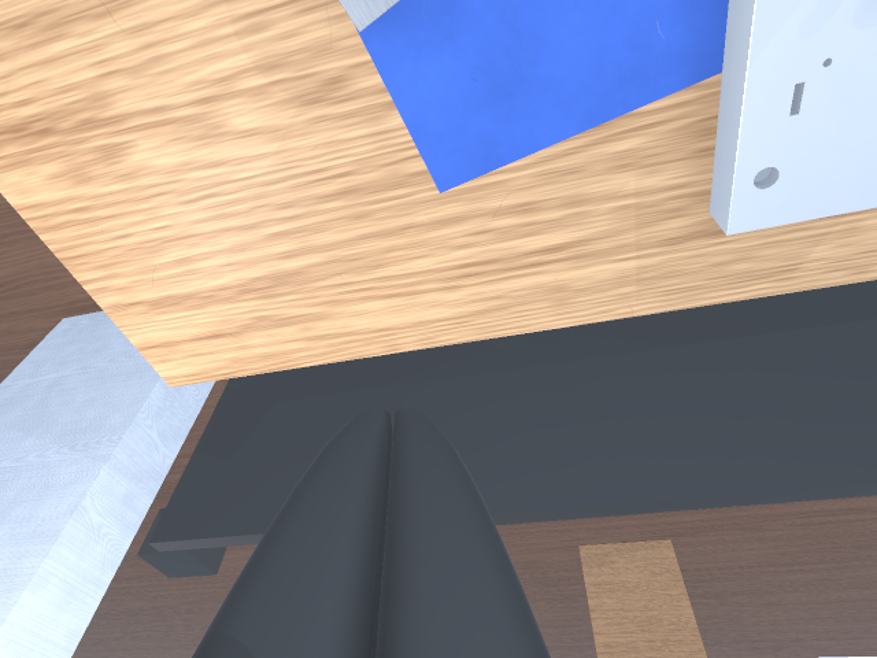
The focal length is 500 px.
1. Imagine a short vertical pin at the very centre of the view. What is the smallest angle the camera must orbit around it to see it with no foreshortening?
Approx. 49 deg.
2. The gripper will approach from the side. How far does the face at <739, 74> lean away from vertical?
Approx. 1 deg.
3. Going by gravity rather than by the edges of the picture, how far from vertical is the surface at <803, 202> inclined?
Approx. 90 deg.
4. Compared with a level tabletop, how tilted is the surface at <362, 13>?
Approx. 0 deg.
